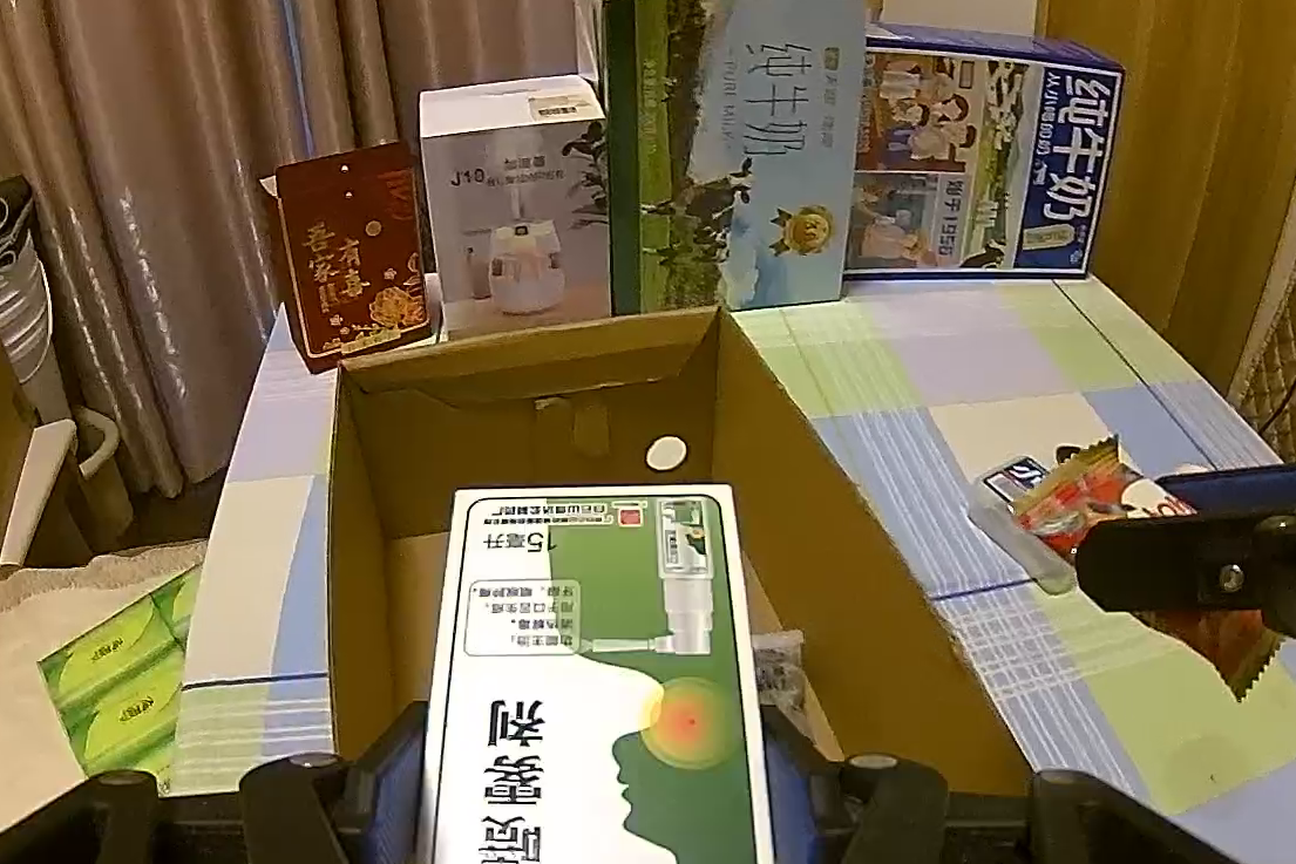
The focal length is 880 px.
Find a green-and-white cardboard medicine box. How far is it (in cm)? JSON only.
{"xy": [596, 789], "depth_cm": 12.8}
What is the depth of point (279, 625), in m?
0.481
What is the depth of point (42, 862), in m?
0.073
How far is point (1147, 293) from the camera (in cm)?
92.6
